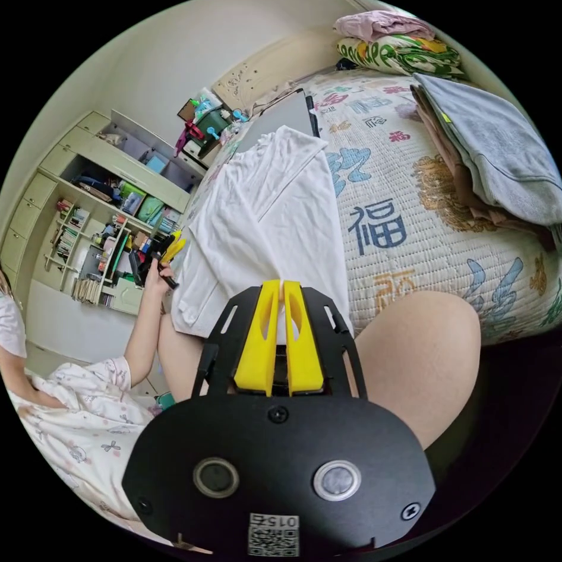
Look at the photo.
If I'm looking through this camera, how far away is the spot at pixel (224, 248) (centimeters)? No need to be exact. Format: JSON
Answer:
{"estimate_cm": 41}
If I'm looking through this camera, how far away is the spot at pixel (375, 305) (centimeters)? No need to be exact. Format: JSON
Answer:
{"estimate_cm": 22}
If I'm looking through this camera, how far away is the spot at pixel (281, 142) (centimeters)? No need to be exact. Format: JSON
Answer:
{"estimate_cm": 47}
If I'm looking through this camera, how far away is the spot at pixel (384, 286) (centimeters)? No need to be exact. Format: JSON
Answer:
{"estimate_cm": 21}
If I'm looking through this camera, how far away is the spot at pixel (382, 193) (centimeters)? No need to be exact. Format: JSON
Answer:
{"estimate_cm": 25}
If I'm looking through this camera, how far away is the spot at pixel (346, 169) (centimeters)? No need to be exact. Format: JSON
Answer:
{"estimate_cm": 31}
